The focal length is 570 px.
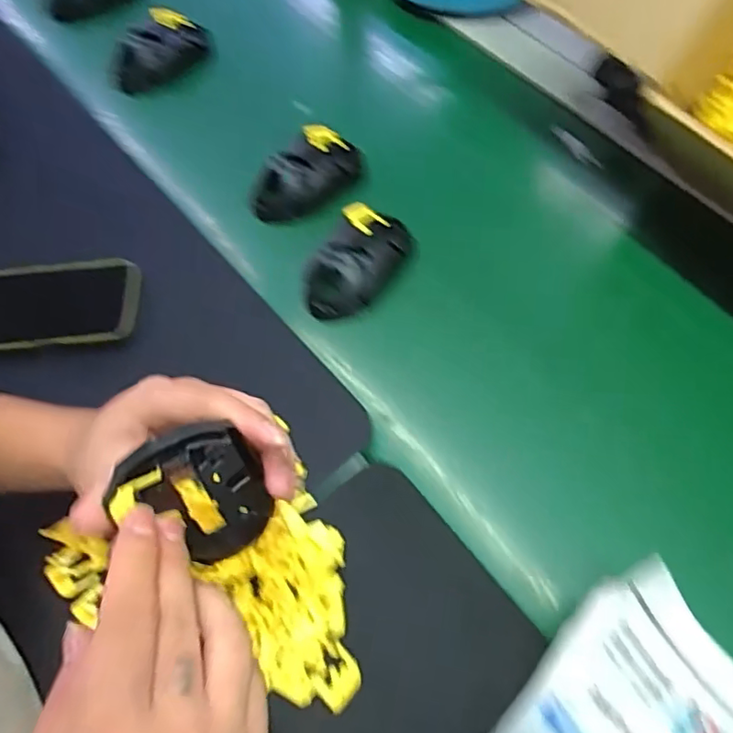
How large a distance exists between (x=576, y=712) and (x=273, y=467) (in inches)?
9.37

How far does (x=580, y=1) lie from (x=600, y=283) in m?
0.268

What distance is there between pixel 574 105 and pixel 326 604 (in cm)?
54.7

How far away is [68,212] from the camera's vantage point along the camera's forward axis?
1.803 feet

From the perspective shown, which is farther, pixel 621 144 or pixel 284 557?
pixel 621 144

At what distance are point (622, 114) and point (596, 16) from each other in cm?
16.8

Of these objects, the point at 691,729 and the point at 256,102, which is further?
the point at 256,102

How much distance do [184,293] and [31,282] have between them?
0.132 metres

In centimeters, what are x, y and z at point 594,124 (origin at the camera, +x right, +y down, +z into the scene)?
(23.5, -24.8, 58.3)

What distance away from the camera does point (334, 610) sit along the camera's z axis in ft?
1.250

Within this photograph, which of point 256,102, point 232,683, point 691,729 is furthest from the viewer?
point 256,102

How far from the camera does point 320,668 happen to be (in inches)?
14.55

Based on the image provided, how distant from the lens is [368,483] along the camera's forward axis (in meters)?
0.427

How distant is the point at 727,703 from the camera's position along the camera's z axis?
334 millimetres

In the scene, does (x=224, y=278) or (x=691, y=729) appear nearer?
(x=691, y=729)

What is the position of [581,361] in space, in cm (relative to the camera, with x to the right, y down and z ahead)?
(24.2, -0.4, 62.9)

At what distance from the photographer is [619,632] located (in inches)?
13.08

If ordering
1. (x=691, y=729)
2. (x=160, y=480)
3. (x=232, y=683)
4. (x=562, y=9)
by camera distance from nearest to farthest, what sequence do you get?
(x=232, y=683)
(x=160, y=480)
(x=691, y=729)
(x=562, y=9)

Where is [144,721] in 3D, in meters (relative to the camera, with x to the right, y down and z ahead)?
(-0.074, 0.119, 0.190)

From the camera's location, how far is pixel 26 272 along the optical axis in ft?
1.737

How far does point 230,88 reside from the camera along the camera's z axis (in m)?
0.885

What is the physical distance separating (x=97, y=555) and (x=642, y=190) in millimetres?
580

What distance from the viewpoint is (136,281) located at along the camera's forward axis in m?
0.512
